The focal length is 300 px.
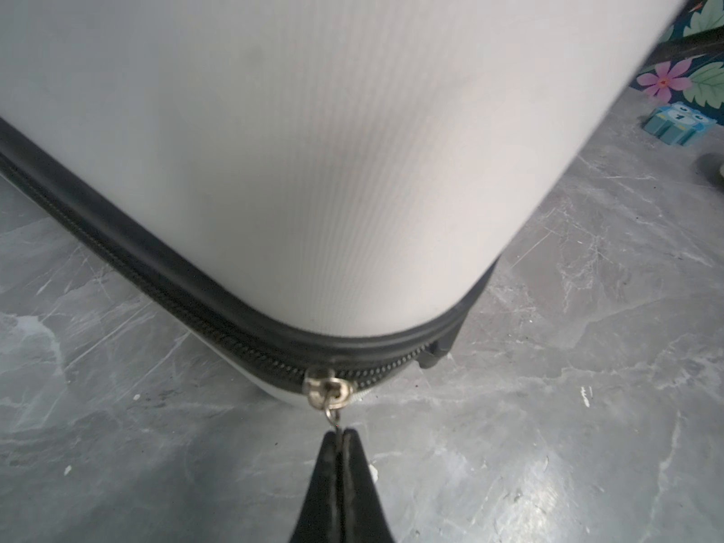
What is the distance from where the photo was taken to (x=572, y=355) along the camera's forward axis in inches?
8.61

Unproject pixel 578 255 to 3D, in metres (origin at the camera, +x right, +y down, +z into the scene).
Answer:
(0.187, -0.012, 0.274)

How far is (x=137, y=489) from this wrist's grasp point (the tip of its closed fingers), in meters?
0.129

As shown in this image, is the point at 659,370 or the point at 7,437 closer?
the point at 7,437

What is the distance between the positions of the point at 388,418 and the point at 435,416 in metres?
0.029

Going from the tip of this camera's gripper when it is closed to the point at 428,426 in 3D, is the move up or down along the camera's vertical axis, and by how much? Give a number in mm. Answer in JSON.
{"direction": "down", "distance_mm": 33}

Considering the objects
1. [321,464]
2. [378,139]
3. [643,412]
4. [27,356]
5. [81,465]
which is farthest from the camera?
[643,412]

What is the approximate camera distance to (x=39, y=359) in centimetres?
17.0

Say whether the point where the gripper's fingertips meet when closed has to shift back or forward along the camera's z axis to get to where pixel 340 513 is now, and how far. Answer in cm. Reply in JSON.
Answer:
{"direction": "back", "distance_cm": 2.7}

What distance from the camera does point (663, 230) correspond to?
0.308 m

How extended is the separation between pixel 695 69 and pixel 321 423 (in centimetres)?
68.7

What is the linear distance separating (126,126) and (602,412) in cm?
26.8

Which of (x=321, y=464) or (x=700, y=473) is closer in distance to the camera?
(x=321, y=464)

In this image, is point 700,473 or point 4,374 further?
point 700,473

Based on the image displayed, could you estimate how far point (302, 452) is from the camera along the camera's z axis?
16.3 centimetres

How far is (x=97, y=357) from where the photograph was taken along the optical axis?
6.91 inches

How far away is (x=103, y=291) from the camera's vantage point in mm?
199

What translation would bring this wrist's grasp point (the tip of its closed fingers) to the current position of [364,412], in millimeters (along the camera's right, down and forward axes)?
(8, 27, 85)

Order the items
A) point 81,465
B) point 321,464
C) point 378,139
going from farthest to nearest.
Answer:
point 81,465 → point 321,464 → point 378,139

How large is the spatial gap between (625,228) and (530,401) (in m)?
0.212

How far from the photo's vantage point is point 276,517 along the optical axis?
0.146 metres

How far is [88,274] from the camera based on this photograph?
20.5 centimetres

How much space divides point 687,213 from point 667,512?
28.4 centimetres

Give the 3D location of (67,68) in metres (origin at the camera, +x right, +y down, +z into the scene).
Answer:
(-0.060, -0.039, 0.058)

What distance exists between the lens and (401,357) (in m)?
0.095

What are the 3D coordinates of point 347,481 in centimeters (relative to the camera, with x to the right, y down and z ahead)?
(-0.4, 4.8, 7.3)

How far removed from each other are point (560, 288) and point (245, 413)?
9.74 inches
